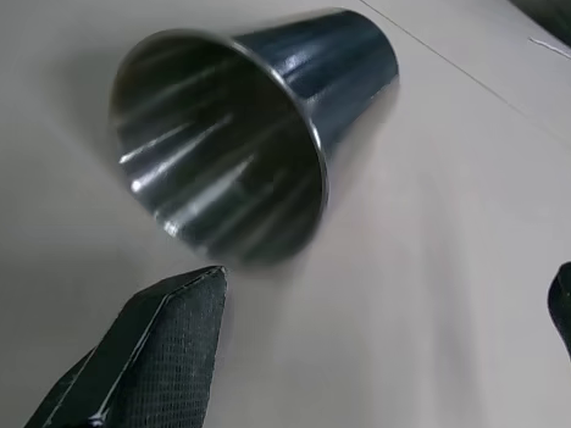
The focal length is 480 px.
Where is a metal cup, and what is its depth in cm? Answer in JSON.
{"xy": [231, 124], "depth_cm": 15.5}
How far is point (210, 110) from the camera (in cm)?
14.7
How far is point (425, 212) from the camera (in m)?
0.204
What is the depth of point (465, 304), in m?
0.188
